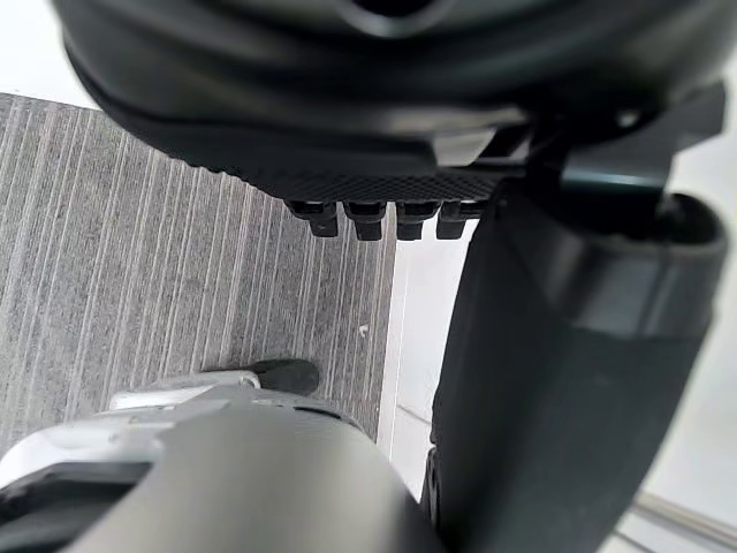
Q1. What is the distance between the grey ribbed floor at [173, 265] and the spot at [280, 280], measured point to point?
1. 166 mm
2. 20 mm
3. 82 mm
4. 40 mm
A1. 1.

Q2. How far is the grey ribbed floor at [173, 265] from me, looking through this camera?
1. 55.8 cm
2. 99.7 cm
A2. 1.

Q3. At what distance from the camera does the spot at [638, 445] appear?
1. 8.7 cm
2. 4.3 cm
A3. 2.

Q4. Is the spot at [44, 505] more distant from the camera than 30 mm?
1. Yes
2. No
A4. 1.

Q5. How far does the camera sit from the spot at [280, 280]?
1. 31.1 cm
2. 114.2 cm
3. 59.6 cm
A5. 3.

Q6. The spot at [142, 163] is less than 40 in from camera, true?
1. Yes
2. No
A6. 1.

